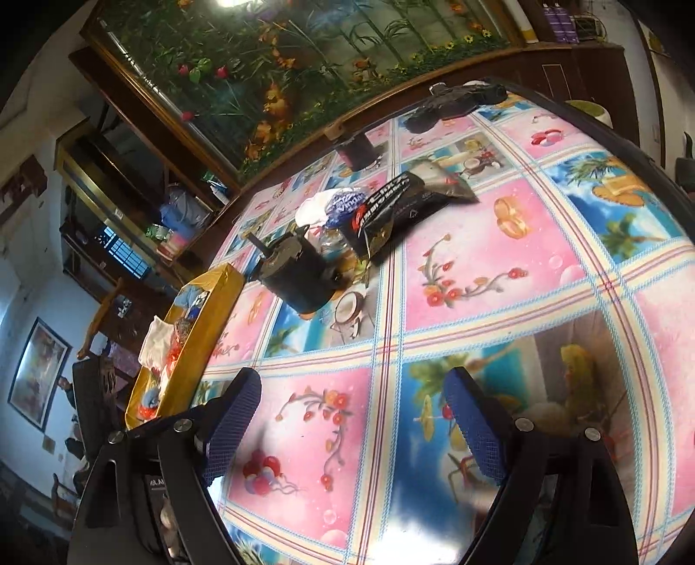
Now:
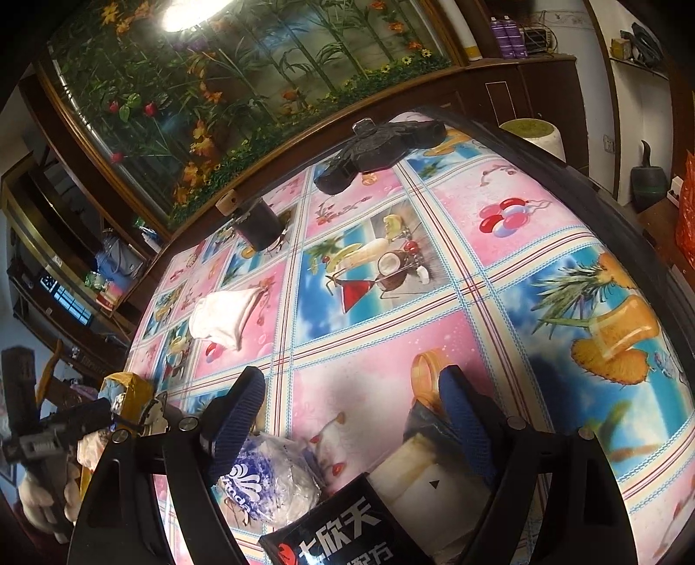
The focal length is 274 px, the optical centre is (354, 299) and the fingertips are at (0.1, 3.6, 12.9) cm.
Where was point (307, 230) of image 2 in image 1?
[402, 153]
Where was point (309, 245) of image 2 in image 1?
[406, 160]
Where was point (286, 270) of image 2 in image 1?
[385, 175]
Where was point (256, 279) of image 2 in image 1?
[360, 184]
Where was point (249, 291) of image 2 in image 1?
[357, 189]
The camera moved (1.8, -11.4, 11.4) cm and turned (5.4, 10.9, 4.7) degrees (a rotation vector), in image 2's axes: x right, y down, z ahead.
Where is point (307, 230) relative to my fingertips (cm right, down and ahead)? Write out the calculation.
Match in image 1: (402, 153)
Lens distortion: too large to triangulate
Depth by eye ≈ 34.8 cm
Right of the camera ≈ -6.1 cm
Down from the camera ≈ -9.1 cm
Offset = (right, down, depth) - fingertips = (-6.1, -9.1, 34.8) - (0.1, 3.6, 12.9) = (-6.2, -12.7, 21.9) cm
If I closed now, would that point be between the fingertips? no
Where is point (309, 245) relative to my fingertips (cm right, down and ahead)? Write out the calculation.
Match in image 1: (406, 160)
Lens distortion: too large to triangulate
Depth by eye ≈ 31.6 cm
Right of the camera = (x - centre x) * depth / focal length = (309 - 354) * 31.6 / 274 = -5.2 cm
Down from the camera = (y - centre y) * depth / focal length = (245 - 299) * 31.6 / 274 = -6.2 cm
Offset = (right, down, depth) - fingertips = (-5.2, -6.2, 31.6) - (0.1, 3.6, 12.9) = (-5.3, -9.8, 18.7) cm
If I closed now, would that point be between the fingertips? no
